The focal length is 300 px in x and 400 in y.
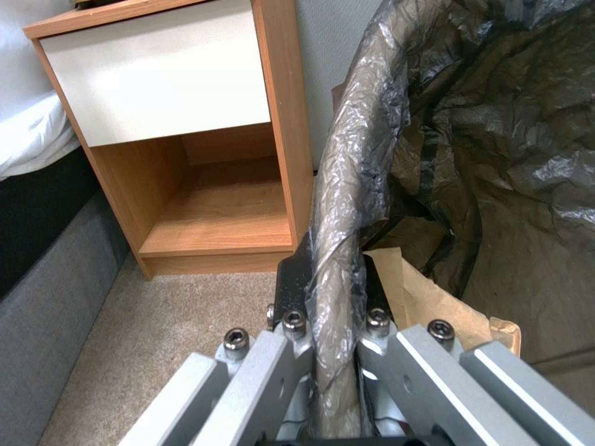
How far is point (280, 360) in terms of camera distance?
0.084m

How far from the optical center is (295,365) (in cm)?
9.5

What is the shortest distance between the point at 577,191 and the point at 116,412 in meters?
0.632

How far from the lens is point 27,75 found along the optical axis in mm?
486

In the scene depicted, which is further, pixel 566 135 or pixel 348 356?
pixel 566 135

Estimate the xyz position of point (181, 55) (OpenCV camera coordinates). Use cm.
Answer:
(-17.0, -18.9, 44.6)

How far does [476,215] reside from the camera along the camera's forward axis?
0.213 metres

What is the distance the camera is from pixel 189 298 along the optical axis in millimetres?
649

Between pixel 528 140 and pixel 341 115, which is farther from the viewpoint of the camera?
pixel 528 140

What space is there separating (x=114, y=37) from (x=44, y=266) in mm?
325

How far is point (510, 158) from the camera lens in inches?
7.37

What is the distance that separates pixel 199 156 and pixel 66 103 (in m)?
0.373

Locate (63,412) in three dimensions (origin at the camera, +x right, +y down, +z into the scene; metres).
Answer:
(-0.409, 0.245, 0.527)

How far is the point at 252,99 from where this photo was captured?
1.527 ft

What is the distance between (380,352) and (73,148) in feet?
2.179

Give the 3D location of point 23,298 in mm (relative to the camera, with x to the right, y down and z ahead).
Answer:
(-441, 88, 485)

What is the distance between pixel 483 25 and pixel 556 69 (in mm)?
51

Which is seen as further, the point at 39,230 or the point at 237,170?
the point at 237,170

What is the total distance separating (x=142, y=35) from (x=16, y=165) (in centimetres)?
24.5

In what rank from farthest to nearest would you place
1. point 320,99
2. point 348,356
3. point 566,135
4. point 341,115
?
point 320,99
point 566,135
point 341,115
point 348,356

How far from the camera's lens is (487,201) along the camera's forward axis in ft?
0.679

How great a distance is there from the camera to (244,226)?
66.8 centimetres

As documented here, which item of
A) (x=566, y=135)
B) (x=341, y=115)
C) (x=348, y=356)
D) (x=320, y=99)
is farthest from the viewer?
(x=320, y=99)
